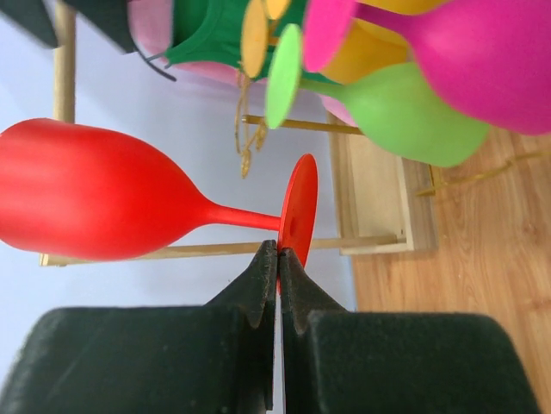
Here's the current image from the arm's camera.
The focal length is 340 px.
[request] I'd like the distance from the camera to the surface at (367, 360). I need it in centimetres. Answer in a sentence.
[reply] The z-distance from the camera to the surface at (367, 360) is 3.1 cm.
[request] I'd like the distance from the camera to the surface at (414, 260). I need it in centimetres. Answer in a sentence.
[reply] The z-distance from the camera to the surface at (414, 260) is 60.4 cm.
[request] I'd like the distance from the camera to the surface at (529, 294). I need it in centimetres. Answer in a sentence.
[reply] The z-distance from the camera to the surface at (529, 294) is 41.7 cm.
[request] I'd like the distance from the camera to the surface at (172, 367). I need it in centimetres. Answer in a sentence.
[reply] The z-distance from the camera to the surface at (172, 367) is 3.0 cm.
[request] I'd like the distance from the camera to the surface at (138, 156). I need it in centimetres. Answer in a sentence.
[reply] The z-distance from the camera to the surface at (138, 156) is 17.5 cm.
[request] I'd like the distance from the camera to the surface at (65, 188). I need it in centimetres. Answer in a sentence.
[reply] The z-distance from the camera to the surface at (65, 188) is 15.8 cm.
